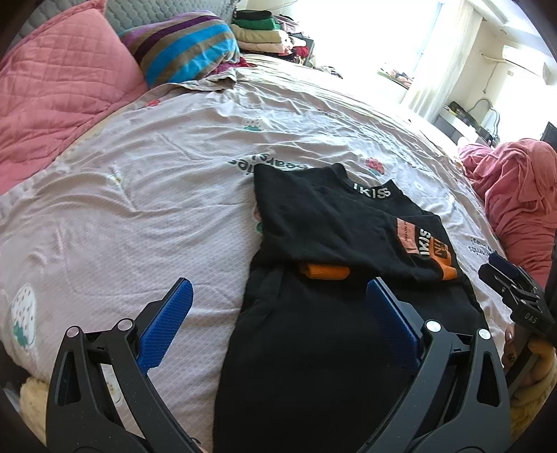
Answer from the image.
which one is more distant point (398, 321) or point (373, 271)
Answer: point (373, 271)
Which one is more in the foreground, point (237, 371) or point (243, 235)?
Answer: point (237, 371)
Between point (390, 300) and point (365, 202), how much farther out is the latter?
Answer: about 25.4 cm
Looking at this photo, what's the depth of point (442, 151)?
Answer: about 85.3 cm
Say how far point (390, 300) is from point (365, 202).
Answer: about 28.0 cm
